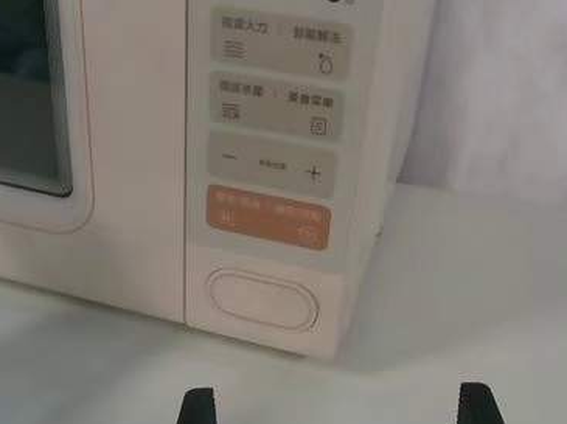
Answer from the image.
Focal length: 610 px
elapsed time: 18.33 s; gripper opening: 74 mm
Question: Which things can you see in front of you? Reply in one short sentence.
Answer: I can see a pale microwave with a control panel, a white surface, a light backdrop and two dark gripper tips.

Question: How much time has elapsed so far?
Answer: 18.33 s

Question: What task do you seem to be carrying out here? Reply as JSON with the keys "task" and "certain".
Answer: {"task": "operating the appliance with the control panel, perhaps by pressing a button", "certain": false}

Question: Can you estimate how long the button near (264, 298) is, in centimeters?
Answer: 5.5 cm

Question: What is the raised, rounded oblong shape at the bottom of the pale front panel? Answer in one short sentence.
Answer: It looks like the microwave's door-release button.

